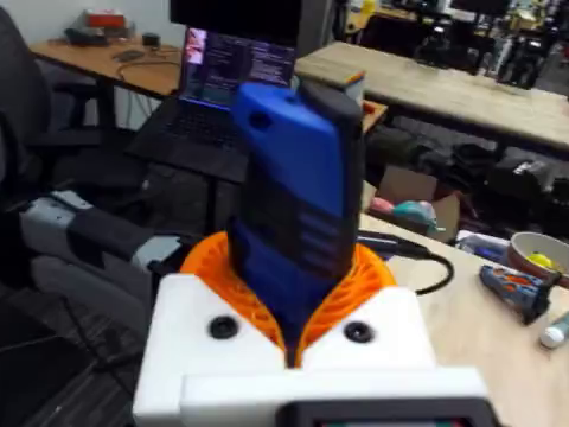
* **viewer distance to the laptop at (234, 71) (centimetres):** 111.8
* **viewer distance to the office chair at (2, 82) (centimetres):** 143.6
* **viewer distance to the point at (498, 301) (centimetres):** 76.6
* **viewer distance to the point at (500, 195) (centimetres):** 249.9
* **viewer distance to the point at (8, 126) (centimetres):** 134.8
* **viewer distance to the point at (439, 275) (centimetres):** 79.7
